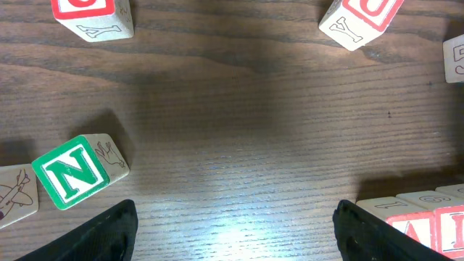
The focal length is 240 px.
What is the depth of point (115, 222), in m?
0.082
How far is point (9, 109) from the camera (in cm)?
14.3
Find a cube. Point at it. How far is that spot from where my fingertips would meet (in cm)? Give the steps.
Where the fingertips would meet: at (231, 214), depth ≈ 9.5 cm
Cube: at (18, 182), depth ≈ 13.1 cm
Forward = object depth - fingertip depth = 13.1 - 9.5 = 3.6 cm
Right of the fingertips ≈ -12.0 cm
Down from the fingertips ≈ -0.5 cm
Straight-line distance = √(forward² + right² + down²) = √(3.6² + (-12.0)² + (-0.5)²) = 12.5 cm
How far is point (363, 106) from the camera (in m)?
0.163
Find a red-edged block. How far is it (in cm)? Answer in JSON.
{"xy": [448, 214], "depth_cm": 13.7}
